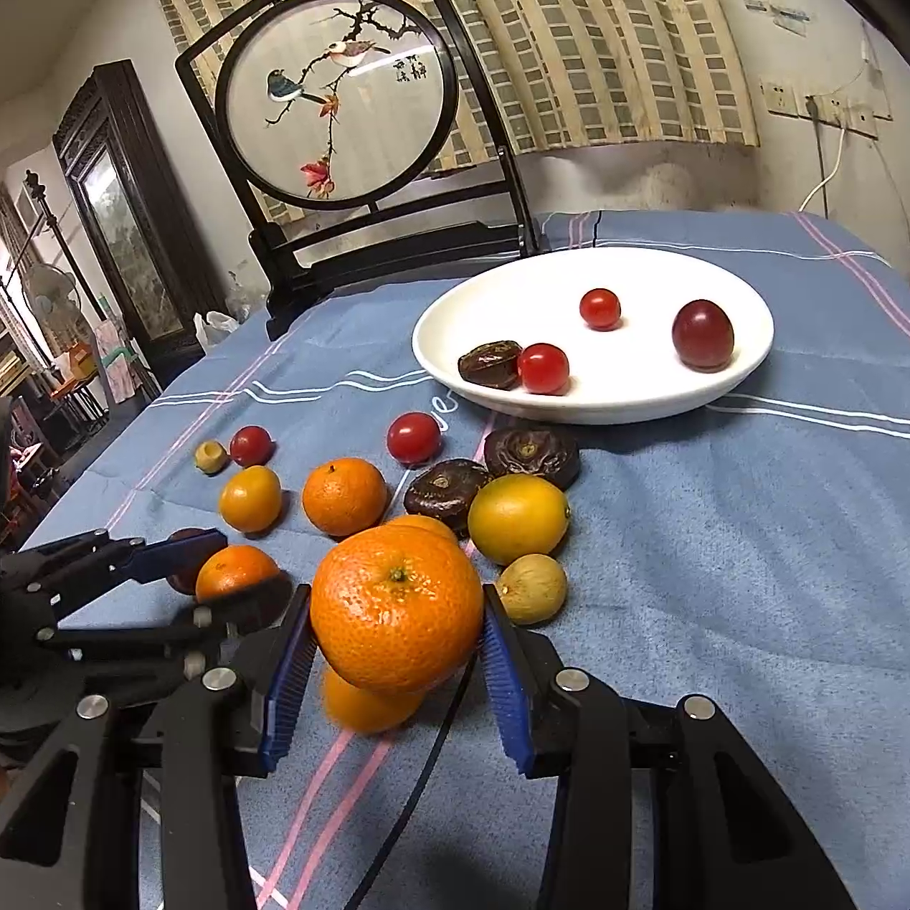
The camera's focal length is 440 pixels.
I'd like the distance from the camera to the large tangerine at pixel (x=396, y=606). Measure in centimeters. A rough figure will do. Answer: Around 10 centimeters
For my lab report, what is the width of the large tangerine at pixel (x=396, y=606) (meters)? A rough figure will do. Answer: Around 0.04 meters
